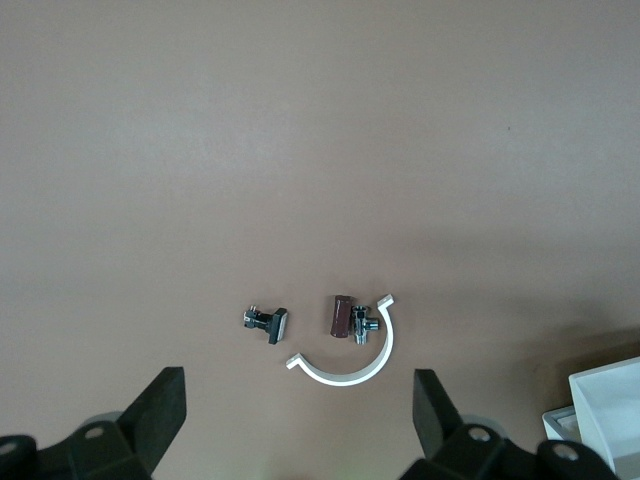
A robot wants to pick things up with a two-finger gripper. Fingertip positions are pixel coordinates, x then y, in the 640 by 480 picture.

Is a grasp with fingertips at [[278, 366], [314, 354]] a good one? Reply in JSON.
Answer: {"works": true}

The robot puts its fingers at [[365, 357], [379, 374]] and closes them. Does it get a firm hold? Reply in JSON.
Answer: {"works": true}

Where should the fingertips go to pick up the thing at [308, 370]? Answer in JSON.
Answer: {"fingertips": [[366, 346], [381, 381]]}

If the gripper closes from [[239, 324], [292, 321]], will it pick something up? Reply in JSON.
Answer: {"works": true}

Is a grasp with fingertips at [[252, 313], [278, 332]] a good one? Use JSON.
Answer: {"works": false, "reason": "too_narrow"}

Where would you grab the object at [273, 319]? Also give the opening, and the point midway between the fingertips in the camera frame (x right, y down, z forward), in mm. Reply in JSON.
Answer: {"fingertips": [[266, 307], [267, 343]], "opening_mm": 62, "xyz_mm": [-90, 130, 618]}

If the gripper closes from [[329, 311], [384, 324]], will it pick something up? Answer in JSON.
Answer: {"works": false, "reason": "blocked"}

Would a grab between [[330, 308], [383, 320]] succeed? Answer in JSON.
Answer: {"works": false, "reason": "blocked"}

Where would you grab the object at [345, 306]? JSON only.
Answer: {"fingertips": [[334, 339], [356, 292]]}

